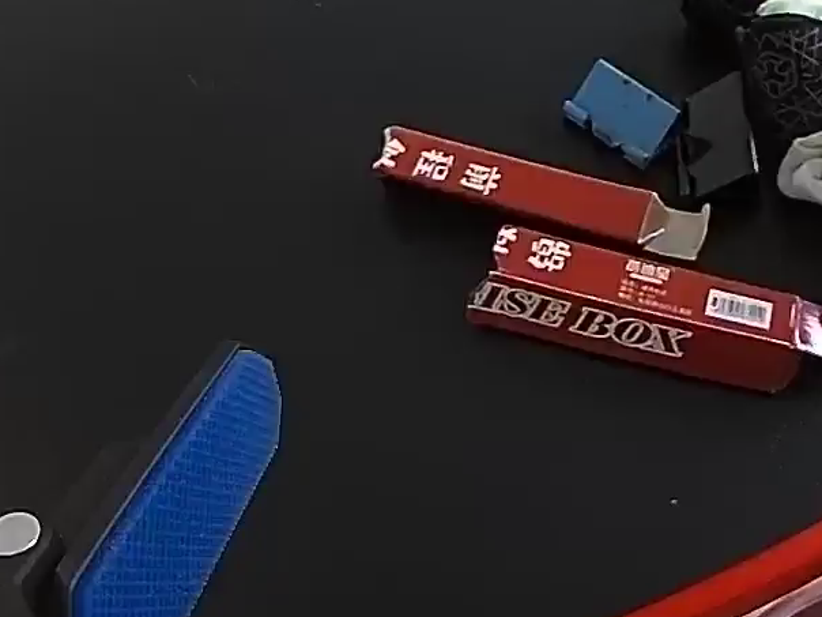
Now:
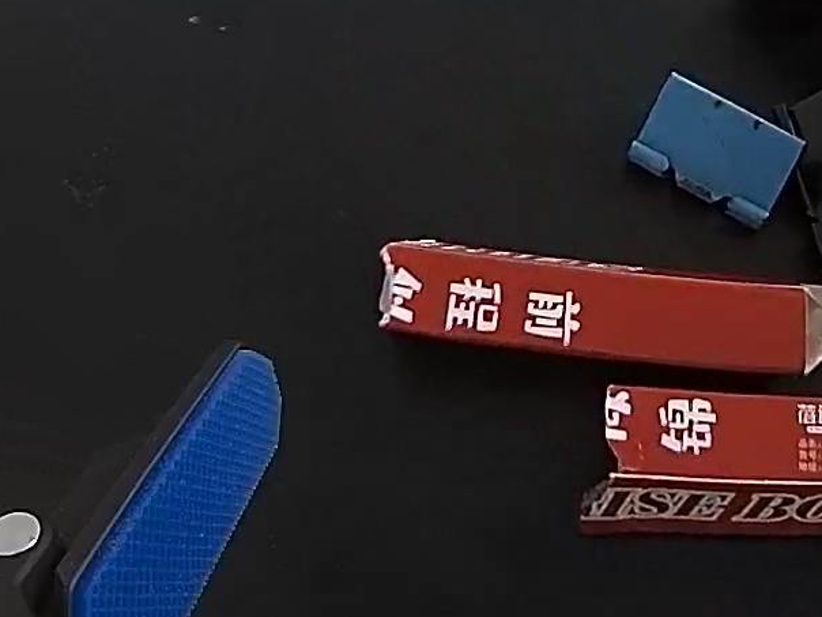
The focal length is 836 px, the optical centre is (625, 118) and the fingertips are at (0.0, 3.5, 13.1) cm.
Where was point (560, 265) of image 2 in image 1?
[494, 154]
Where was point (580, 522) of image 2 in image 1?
[468, 311]
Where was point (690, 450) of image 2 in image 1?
[546, 268]
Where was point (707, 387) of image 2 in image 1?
[569, 237]
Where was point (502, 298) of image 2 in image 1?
[452, 164]
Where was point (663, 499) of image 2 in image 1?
[523, 300]
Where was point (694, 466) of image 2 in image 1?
[547, 279]
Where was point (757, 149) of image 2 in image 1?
[647, 113]
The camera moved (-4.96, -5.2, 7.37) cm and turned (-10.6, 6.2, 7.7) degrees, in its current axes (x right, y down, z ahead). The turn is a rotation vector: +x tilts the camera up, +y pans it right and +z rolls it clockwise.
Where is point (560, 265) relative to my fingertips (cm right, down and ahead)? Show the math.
Same point in image 1: (494, 154)
Lens distortion: small
Corrected for the turn = (494, 154) rotated by (10.6, -6.2, -7.7) degrees = (394, 22)
Parallax in y = 22 - 265 = -243 px
Pixels from centre = 22 - 118 = -96 px
Depth = (focal length * move down - pixels from centre * move ahead) / parallax = (836 * (-5.2) - (-96) * 7.37) / (-243) = (-4347.2 - (-707.52)) / (-243) = -3639.68 / (-243) = 15.0 cm
Right of the camera = (x - centre x) * depth / focal length = (560 - 625) * 15.0 / 836 = -1.2 cm
Down from the camera = (y - centre y) * depth / focal length = (265 - 118) * 15.0 / 836 = 2.6 cm
From the fingertips = (right, down, depth) - fingertips = (-1.2, 2.6, 15.0) - (0.0, 3.5, 13.1) = (-1.2, -0.9, 1.9) cm
Between the fingers? no
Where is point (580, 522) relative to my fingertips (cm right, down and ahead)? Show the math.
Same point in image 1: (468, 311)
Lens distortion: large, but it has little effect on this depth
Corrected for the turn = (468, 311) rotated by (10.6, -6.2, -7.7) degrees = (395, 181)
Parallax in y = 181 - 522 = -341 px
Pixels from centre = 181 - 118 = 63 px
Depth = (focal length * move down - pixels from centre * move ahead) / parallax = (836 * (-5.2) - 63 * 7.37) / (-341) = (-4347.2 - 464.31) / (-341) = -4811.51 / (-341) = 14.1 cm
Right of the camera: about -0.8 cm
Down from the camera: about 7.4 cm
From the fingertips = (right, down, depth) - fingertips = (-0.8, 7.4, 14.1) - (0.0, 3.5, 13.1) = (-0.8, 3.9, 1.0) cm
Between the fingers? no
